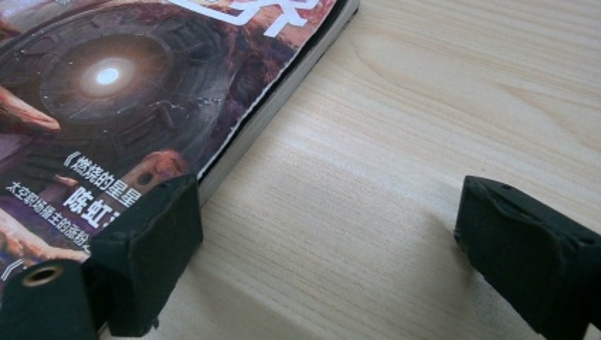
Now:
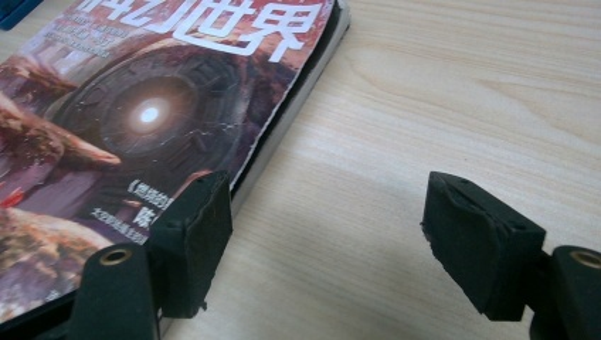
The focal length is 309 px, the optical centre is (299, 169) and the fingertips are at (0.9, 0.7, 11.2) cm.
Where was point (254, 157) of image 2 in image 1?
[232, 142]
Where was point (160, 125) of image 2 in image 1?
[119, 90]
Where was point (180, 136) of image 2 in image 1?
[143, 106]
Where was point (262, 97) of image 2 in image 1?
[252, 73]
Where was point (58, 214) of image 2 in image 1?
out of view
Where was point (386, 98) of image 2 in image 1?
[394, 91]
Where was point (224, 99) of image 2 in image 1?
[204, 70]
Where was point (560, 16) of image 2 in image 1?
[587, 29]
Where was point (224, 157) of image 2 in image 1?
[196, 138]
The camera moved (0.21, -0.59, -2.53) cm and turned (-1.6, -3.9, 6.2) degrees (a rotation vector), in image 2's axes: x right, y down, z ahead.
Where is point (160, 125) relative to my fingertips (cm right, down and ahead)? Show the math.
Match in image 1: (119, 90)
Lens distortion: small
Corrected for the turn = (119, 90) rotated by (1.6, 3.9, -6.2) degrees = (137, 102)
Shift in x = 137 - 160 = -23 px
Pixels from centre = 137 - 299 = -162 px
Depth = (focal length · move right - pixels from centre · move ahead) / shift = (309 · 0.21 - (-162) · (-2.53)) / (-23) = (64.89 - 409.86) / (-23) = -344.97 / (-23) = 15.0 cm
Right of the camera = (x - centre x) · depth / focal length = (160 - 299) · 15.0 / 309 = -6.7 cm
Down from the camera = (y - centre y) · depth / focal length = (125 - 169) · 15.0 / 309 = -2.1 cm
Offset = (right, down, depth) - fingertips = (-6.7, -2.1, 15.0) - (0.9, 0.7, 11.2) = (-7.6, -2.8, 3.8) cm
Would closing now pinch that exact spot? no
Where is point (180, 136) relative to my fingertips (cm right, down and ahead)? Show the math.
Match in image 1: (143, 106)
Lens distortion: small
Corrected for the turn = (143, 106) rotated by (1.6, 3.9, -6.2) degrees = (162, 115)
Shift in y = 115 - 136 = -21 px
Pixels from centre = 115 - 169 = -54 px
Depth = (focal length · move down - pixels from centre · move ahead) / shift = (309 · (-0.59) - (-54) · (-2.53)) / (-21) = (-182.31 - 136.62) / (-21) = -318.93 / (-21) = 15.2 cm
Right of the camera = (x - centre x) · depth / focal length = (180 - 299) · 15.2 / 309 = -5.9 cm
Down from the camera = (y - centre y) · depth / focal length = (136 - 169) · 15.2 / 309 = -1.6 cm
Offset = (right, down, depth) - fingertips = (-5.9, -1.6, 15.2) - (0.9, 0.7, 11.2) = (-6.8, -2.3, 4.0) cm
Would closing now pinch that exact spot? no
